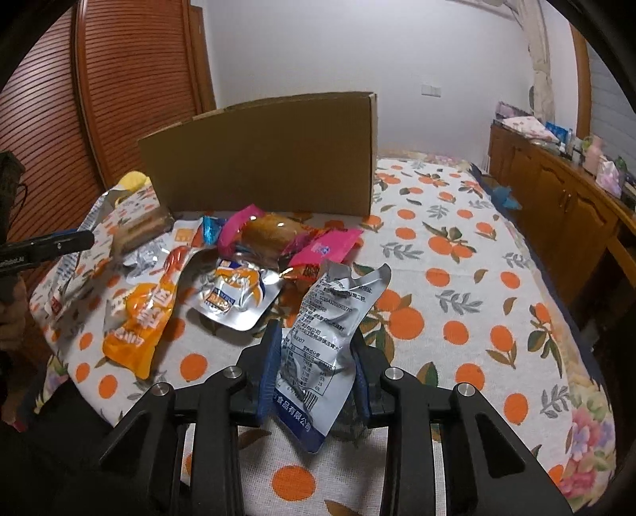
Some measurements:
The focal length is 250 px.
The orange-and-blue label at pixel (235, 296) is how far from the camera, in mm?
I'd estimate 163 mm.
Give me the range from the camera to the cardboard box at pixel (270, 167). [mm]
Approximately 238 mm.
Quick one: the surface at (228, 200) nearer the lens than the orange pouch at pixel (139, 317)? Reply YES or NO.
NO
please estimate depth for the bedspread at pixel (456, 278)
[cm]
Close to 17 cm.
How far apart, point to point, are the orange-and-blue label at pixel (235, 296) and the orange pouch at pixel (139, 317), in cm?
Roughly 8 cm.
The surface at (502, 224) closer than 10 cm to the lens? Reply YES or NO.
NO
